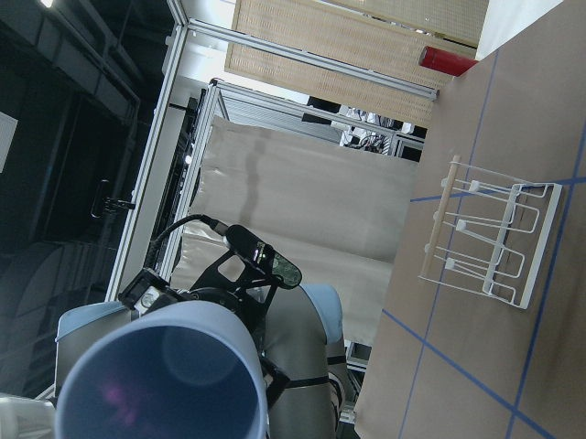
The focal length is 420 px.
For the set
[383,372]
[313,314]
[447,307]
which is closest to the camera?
[313,314]

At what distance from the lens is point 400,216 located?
2082 millimetres

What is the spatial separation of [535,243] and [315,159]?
4.544 feet

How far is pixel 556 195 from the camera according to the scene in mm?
740

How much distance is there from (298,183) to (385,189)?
1.409 ft

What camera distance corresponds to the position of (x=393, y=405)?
3.951ft

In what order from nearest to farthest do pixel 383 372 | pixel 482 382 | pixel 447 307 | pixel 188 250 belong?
pixel 482 382
pixel 447 307
pixel 383 372
pixel 188 250

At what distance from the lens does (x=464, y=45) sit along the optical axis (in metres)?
1.904

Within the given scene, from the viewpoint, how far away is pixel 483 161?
3.437ft

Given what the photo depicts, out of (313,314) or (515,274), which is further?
(515,274)

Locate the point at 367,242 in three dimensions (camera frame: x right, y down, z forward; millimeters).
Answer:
(365, 122, 2076)

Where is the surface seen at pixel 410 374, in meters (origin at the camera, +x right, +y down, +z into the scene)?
(0.319, 0.426, 1.148)

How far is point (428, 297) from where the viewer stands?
116.3cm

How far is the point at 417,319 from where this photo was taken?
1201 millimetres

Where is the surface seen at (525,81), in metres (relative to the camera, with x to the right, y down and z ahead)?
(0.520, -0.306, 0.945)

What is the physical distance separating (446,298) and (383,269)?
975mm

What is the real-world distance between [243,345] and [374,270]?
1876 millimetres

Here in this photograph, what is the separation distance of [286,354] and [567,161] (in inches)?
23.99

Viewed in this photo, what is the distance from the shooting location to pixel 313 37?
1882 millimetres

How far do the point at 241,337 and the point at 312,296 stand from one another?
31.6cm

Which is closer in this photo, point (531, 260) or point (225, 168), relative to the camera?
point (531, 260)

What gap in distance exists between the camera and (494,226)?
855 millimetres

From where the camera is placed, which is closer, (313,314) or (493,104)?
(313,314)
